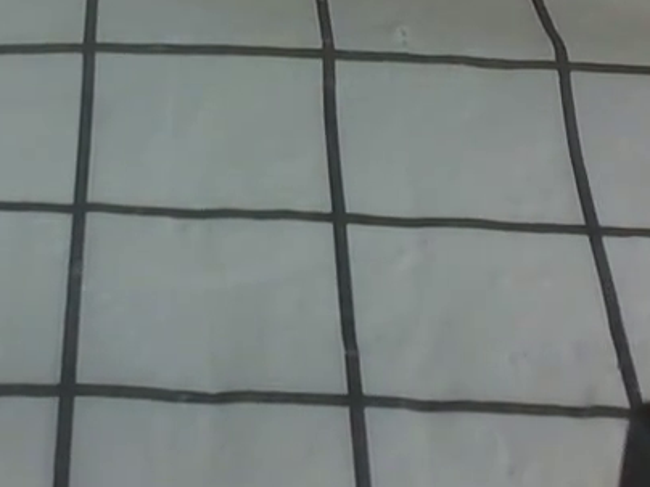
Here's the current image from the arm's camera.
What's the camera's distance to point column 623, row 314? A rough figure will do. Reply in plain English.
Point column 623, row 314 has a depth from the camera of 0.26 m.

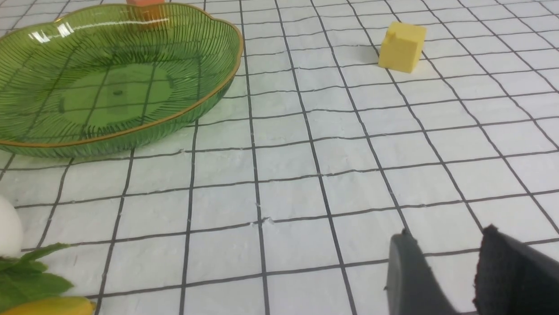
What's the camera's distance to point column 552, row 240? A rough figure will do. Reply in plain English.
Point column 552, row 240 has a depth from the camera of 0.25 m.

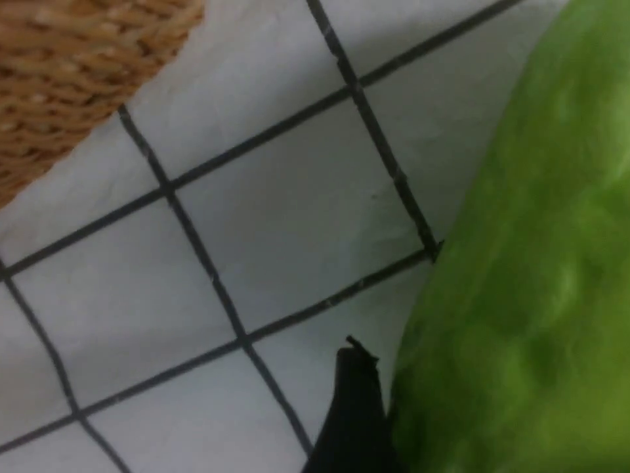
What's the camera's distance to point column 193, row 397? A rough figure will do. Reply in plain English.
Point column 193, row 397 has a depth from the camera of 0.14 m.

